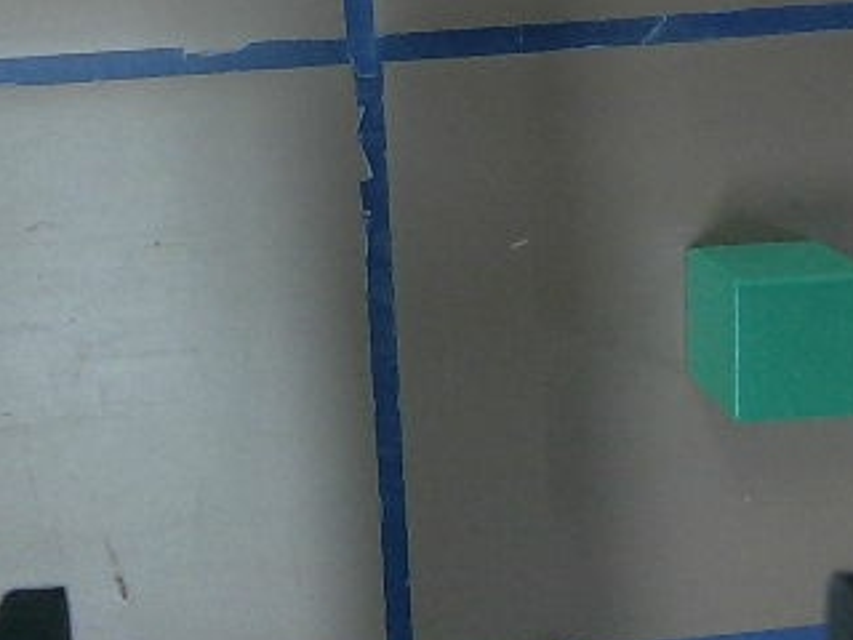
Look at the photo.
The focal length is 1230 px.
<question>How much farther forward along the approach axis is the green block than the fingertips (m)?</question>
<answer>Counting only the direction the gripper points, the green block is ahead of the jaw tips by 0.244 m.</answer>
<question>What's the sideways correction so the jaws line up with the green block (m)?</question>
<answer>Laterally, the green block lies away from the gripper tips by 0.132 m right.</answer>
